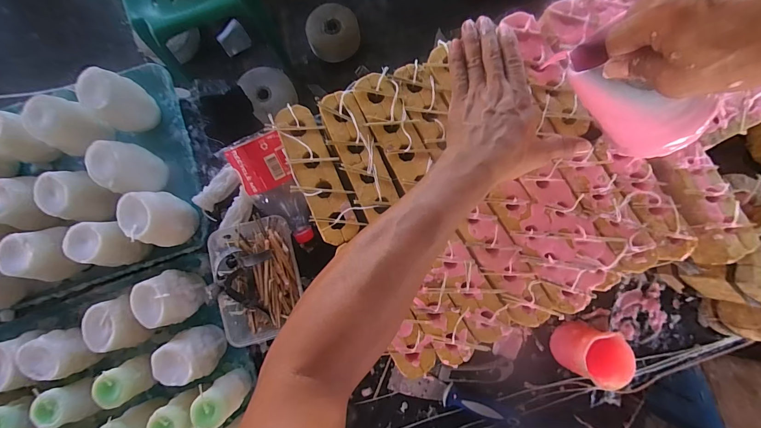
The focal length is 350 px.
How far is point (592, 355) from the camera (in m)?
0.512
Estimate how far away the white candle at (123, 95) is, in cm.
58.9
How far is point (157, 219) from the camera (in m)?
0.540
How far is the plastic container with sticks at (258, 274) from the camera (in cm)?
53.5
